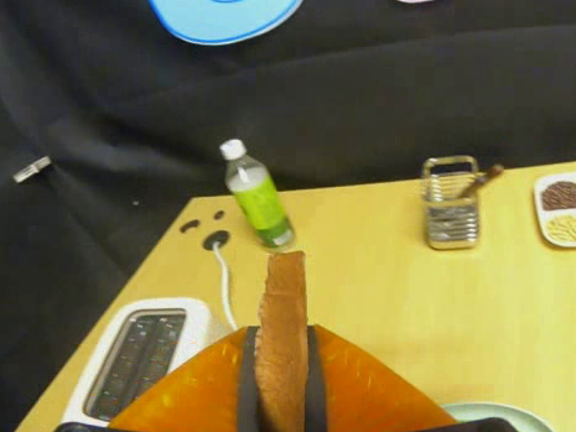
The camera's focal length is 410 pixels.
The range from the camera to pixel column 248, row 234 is 0.71 m.
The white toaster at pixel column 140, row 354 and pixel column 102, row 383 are 0.05 m apart.
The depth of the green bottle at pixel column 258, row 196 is 0.60 m.
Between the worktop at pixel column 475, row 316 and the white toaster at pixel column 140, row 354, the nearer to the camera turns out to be the white toaster.
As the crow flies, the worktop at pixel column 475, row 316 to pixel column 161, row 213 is 0.82 m.
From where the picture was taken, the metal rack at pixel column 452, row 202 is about 0.50 m away.
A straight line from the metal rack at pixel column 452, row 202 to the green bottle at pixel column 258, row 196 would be 0.28 m long.
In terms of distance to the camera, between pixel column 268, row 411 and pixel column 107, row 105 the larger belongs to pixel column 107, row 105.
